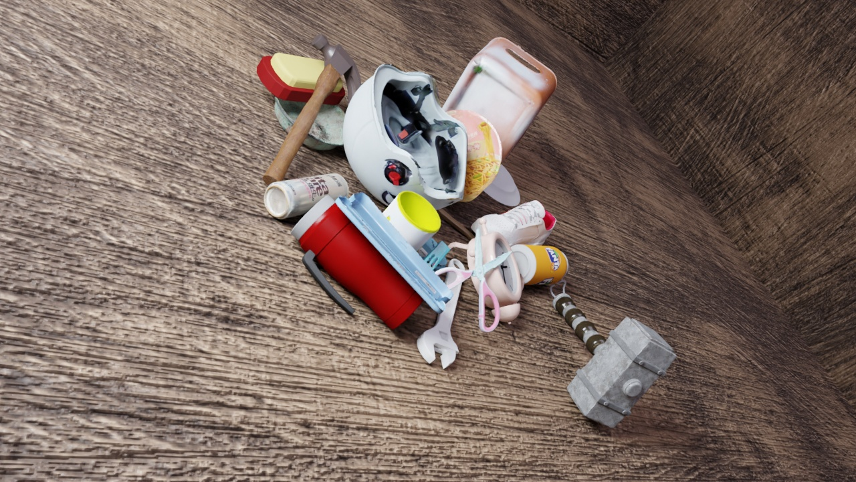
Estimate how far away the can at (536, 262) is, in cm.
123.0
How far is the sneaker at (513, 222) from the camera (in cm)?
126.5
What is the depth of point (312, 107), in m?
0.980
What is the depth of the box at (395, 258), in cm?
85.9
